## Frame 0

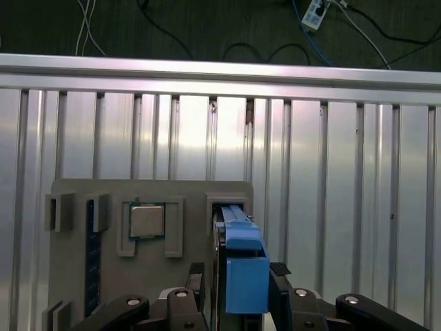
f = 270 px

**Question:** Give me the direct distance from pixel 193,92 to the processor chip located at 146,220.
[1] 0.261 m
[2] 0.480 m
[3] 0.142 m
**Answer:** [3] 0.142 m

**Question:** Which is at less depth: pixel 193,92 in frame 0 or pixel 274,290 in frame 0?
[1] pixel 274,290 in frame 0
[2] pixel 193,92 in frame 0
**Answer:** [1] pixel 274,290 in frame 0

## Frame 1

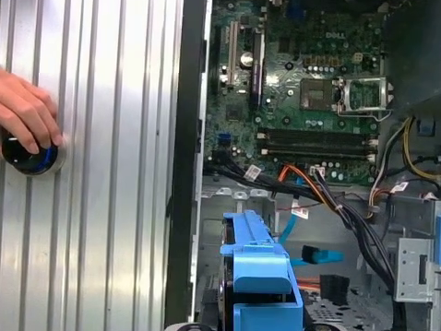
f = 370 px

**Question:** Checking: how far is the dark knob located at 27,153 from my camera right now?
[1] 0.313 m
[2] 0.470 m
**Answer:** [2] 0.470 m

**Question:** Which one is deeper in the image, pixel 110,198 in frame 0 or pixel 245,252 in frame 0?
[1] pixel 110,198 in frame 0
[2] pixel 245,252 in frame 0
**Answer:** [1] pixel 110,198 in frame 0

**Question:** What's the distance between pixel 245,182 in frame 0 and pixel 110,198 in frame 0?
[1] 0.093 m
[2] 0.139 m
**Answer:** [2] 0.139 m

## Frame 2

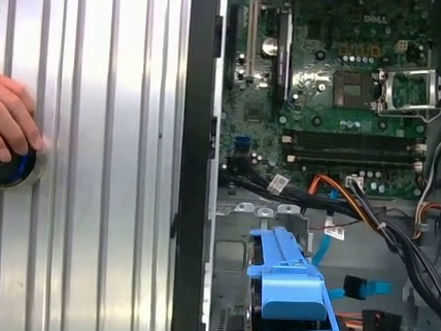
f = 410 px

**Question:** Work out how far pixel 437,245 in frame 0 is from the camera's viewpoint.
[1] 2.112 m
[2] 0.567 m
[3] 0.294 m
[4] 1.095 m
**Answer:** [3] 0.294 m

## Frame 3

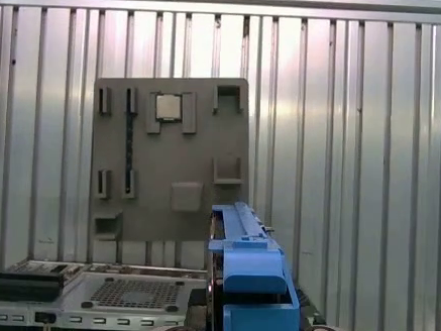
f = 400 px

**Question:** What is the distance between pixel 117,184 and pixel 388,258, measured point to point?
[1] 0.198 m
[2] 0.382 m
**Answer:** [2] 0.382 m

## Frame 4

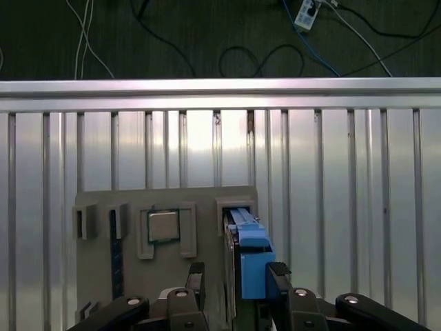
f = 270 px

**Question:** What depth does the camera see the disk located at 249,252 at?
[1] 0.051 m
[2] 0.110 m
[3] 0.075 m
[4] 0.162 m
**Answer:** [4] 0.162 m

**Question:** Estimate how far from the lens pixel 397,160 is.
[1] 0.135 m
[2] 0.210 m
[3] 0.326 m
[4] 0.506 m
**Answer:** [3] 0.326 m

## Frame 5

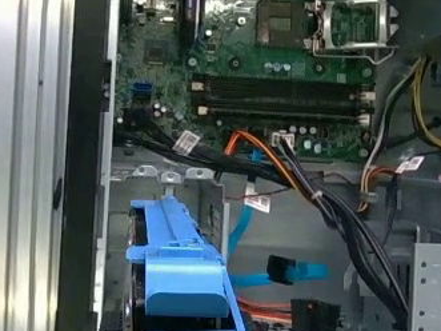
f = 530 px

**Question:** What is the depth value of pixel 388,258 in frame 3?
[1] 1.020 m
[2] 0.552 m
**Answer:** [2] 0.552 m

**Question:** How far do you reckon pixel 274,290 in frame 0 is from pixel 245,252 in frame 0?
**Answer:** 0.022 m

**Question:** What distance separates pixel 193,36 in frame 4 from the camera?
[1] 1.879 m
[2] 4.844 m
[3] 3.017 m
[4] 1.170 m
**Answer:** [4] 1.170 m

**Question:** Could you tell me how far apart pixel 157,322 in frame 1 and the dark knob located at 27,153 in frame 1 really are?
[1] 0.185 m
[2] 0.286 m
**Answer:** [2] 0.286 m

